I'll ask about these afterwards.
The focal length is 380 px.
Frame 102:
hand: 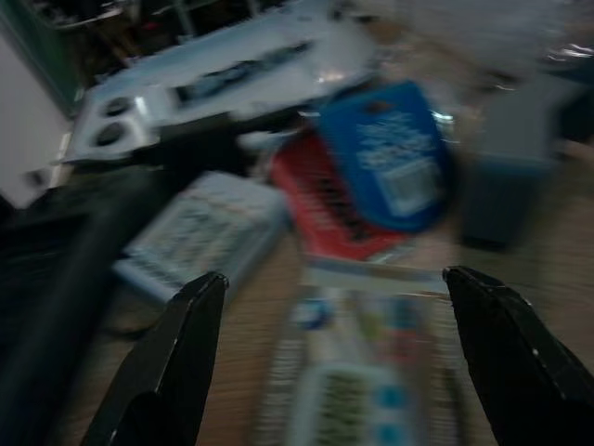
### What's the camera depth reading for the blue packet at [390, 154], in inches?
7.8

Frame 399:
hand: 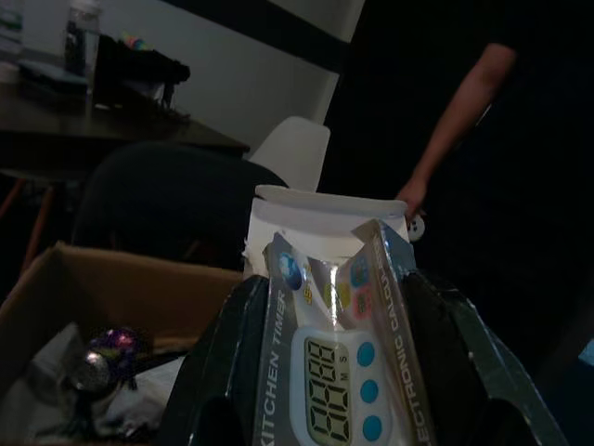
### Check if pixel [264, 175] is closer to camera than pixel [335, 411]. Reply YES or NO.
NO

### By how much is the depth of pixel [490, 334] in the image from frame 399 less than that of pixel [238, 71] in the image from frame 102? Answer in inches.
11.0

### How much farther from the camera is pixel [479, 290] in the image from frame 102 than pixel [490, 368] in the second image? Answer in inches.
0.8

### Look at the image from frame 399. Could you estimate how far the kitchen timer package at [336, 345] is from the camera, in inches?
4.2

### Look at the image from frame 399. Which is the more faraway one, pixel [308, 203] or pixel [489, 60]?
pixel [489, 60]

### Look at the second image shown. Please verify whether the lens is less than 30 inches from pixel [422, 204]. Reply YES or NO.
NO

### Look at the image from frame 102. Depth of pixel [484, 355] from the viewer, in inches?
3.3

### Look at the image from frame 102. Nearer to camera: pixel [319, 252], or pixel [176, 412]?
pixel [176, 412]

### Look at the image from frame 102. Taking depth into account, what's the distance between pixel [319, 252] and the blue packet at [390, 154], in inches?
2.5

